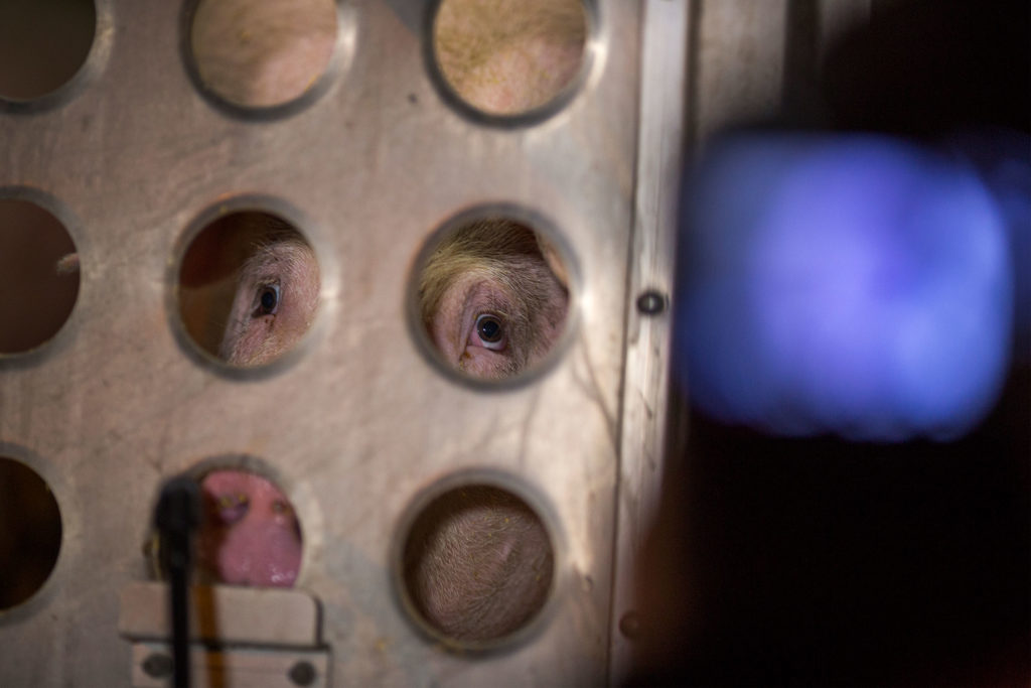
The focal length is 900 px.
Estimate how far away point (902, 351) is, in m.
0.22
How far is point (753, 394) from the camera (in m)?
0.21
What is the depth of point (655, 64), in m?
0.20
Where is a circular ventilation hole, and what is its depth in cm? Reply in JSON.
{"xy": [490, 296], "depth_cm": 42.2}
